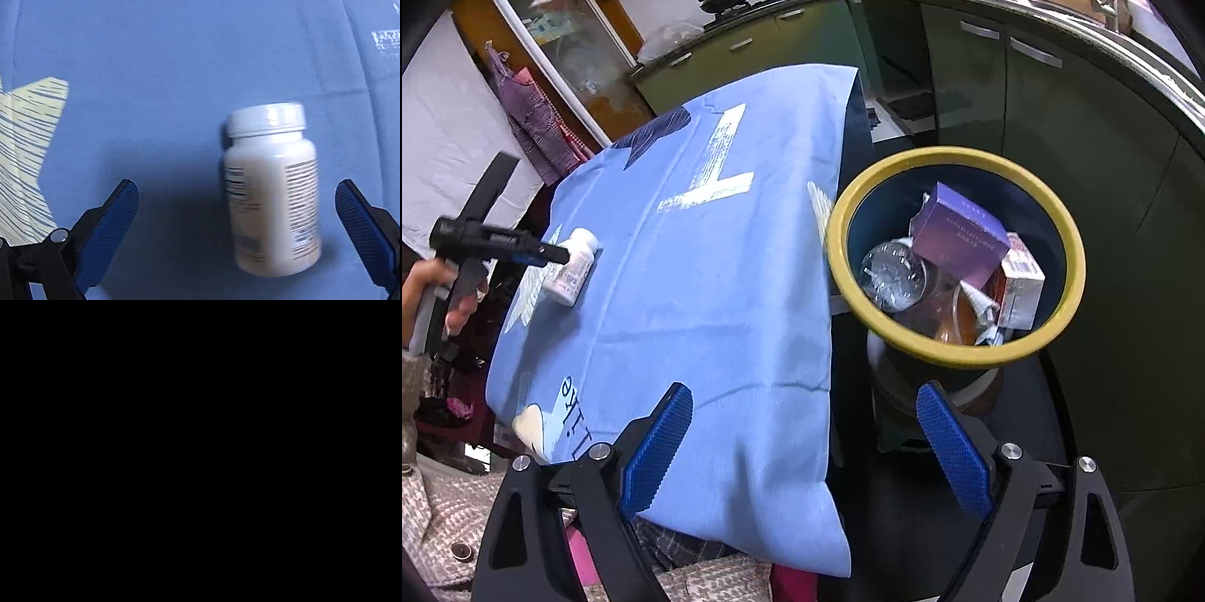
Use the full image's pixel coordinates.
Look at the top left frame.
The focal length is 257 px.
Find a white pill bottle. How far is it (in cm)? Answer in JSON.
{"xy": [272, 191], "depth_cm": 10.6}
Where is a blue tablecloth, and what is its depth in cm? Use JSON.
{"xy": [197, 8], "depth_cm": 15.7}
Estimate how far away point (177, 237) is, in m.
0.14
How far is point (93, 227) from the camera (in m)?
0.07
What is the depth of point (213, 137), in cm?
15.1
